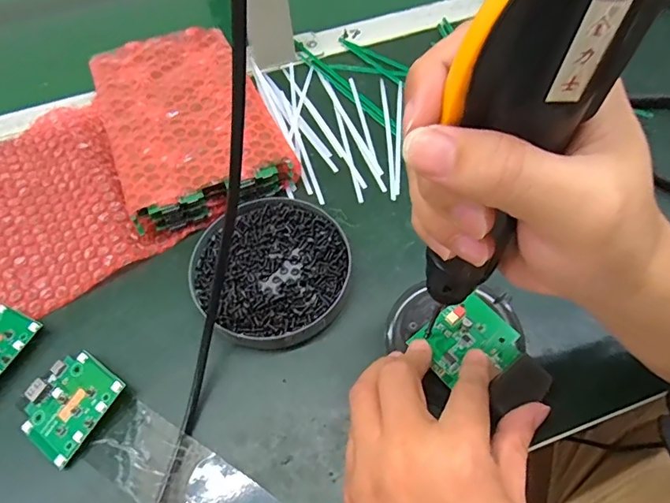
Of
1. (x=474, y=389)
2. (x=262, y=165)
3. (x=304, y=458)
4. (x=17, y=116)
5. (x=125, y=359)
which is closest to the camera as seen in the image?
(x=474, y=389)

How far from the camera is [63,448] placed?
11.40 inches

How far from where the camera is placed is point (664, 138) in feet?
1.331

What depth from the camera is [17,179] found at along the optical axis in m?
0.411

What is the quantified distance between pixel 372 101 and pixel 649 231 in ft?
1.043

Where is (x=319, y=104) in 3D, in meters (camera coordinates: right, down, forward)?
(-0.015, -0.139, 0.445)

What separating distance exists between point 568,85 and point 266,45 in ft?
1.263

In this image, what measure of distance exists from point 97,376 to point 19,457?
6.5 cm

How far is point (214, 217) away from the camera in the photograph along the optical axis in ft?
1.235

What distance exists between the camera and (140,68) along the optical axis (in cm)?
43.0

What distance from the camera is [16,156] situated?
425 mm

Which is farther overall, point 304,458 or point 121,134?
point 121,134

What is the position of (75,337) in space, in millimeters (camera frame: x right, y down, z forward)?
(-184, 61, 334)

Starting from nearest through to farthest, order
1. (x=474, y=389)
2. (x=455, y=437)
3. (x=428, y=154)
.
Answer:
(x=428, y=154), (x=455, y=437), (x=474, y=389)

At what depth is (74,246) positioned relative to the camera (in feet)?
1.205

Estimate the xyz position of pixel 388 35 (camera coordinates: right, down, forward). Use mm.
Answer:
(57, -229, 499)

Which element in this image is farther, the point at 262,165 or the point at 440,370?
the point at 262,165

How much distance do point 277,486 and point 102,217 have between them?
0.802ft

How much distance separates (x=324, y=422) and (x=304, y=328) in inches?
2.36

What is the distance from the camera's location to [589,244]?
0.150m

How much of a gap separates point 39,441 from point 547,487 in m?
0.506

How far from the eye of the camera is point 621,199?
14.7 cm

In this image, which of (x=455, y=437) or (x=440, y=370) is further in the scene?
(x=440, y=370)
